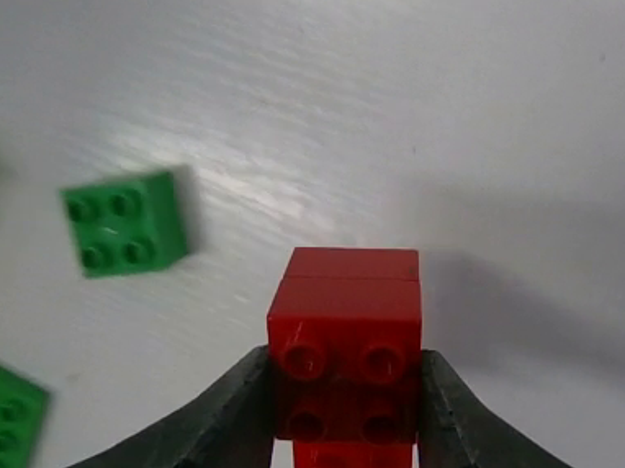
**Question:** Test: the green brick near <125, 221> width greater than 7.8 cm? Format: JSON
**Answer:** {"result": false}

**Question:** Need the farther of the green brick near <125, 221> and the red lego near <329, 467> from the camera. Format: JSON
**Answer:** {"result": "green brick"}

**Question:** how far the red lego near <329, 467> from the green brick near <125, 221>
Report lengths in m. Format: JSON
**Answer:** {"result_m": 0.108}

